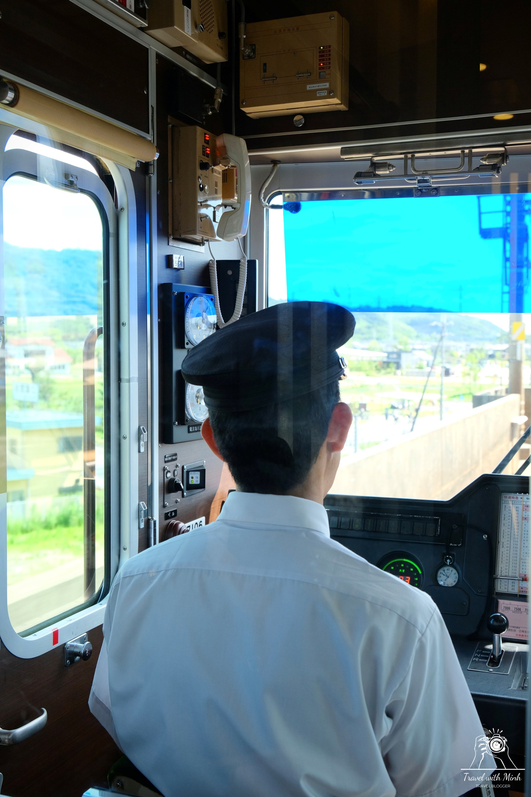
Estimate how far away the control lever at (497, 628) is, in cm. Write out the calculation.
Opposite edges: (497, 612), (497, 665)
Physical size ≈ 9.6 cm
Apparent size = 665 − 612 = 53 px
Focal length ≈ 860 px
Depth = focal length × physical size / apparent size = 860 × 9.6 / 53 = 155.8 cm
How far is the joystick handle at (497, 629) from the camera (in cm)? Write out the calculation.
Opposite edges: (500, 612), (488, 665)
Physical size ≈ 9.8 cm
Apparent size = √((500 − 488)² + (665 − 612)²) = 54 px
Depth = focal length × physical size / apparent size = 860 × 9.8 / 54 = 156.1 cm
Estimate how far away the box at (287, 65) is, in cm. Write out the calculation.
Opposite edges: (239, 65), (348, 65)
Physical size ≈ 23.3 cm
Apparent size = 348 − 239 = 109 px
Depth = focal length × physical size / apparent size = 860 × 23.3 / 109 = 183.8 cm
